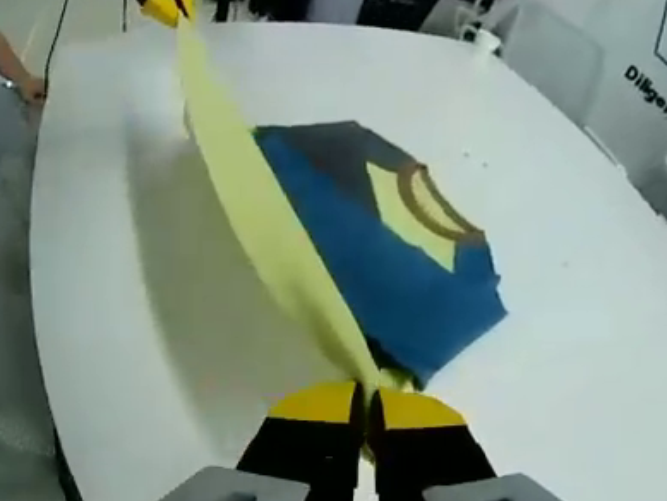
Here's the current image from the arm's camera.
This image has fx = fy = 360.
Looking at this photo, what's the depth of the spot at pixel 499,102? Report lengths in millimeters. That's 714 millimeters.
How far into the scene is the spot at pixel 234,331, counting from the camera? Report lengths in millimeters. Approximately 284 millimeters.
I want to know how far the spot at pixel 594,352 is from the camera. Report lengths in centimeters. It's 36.3 centimeters away.
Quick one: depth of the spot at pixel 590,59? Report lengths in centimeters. Maybe 95.9 centimeters.
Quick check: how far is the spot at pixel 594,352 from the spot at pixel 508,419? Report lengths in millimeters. That's roughly 181 millimeters.
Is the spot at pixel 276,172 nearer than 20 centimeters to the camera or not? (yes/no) No
